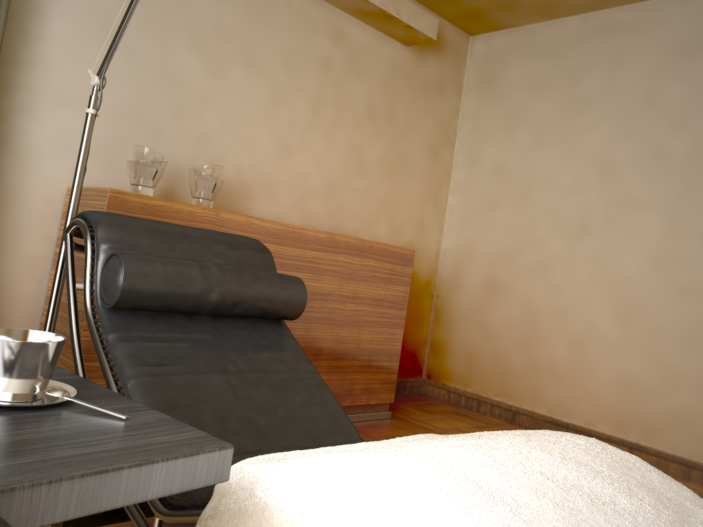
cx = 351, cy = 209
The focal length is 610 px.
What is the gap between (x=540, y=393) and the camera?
3.44 m

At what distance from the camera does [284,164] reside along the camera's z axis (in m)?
3.18

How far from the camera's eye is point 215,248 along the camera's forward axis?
1.74 m

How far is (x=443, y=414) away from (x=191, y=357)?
2.38 m

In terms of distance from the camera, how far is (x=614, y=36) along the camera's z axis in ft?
11.5

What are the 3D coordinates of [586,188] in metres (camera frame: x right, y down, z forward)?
(1.34, -0.12, 3.46)

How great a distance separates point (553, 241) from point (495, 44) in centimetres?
142

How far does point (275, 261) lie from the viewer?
2616 mm

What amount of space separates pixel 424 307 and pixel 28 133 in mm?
2593

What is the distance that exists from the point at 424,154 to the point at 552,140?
0.80m

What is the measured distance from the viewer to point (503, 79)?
13.1 ft

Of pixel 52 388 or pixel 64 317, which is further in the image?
pixel 64 317

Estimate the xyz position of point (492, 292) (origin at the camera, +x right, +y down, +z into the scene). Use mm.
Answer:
(879, 522, 3778)

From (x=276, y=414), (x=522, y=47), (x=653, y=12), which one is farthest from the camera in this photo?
(x=522, y=47)

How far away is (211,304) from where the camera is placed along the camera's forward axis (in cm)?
154

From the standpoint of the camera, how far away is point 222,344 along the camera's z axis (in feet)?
5.09

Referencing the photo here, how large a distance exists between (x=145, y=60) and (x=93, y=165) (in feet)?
1.68

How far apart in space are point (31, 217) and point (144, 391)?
139 cm

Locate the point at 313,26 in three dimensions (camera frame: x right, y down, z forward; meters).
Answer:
(-0.21, -0.99, 3.28)

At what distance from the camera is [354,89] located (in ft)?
11.5

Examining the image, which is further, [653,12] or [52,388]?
[653,12]

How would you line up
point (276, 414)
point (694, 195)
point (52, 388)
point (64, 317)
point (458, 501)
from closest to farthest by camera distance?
point (458, 501) < point (52, 388) < point (276, 414) < point (64, 317) < point (694, 195)

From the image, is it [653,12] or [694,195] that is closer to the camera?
[694,195]
